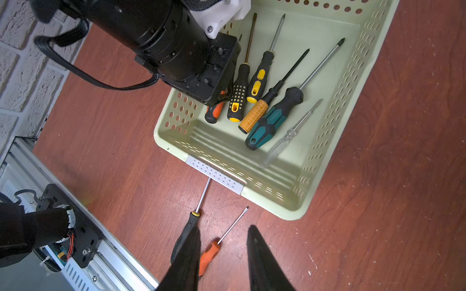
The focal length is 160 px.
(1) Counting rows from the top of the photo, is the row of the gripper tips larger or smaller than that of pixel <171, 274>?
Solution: smaller
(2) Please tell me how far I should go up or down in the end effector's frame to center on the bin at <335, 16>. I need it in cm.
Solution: 13.6 up
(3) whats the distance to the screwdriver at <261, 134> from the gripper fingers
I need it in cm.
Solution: 16.9
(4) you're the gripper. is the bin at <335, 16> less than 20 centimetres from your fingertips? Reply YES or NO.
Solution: NO
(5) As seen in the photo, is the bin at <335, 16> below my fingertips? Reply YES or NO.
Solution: NO
